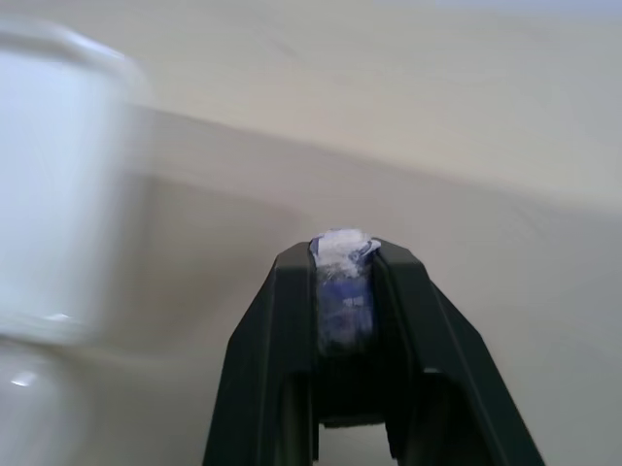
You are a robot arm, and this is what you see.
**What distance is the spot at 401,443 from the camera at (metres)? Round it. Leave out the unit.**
0.06

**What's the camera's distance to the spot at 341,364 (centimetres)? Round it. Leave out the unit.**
7

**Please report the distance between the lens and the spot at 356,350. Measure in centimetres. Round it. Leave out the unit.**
7

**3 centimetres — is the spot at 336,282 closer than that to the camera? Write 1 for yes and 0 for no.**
0

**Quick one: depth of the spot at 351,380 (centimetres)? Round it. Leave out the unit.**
7

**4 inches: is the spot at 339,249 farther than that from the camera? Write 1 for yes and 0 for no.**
0

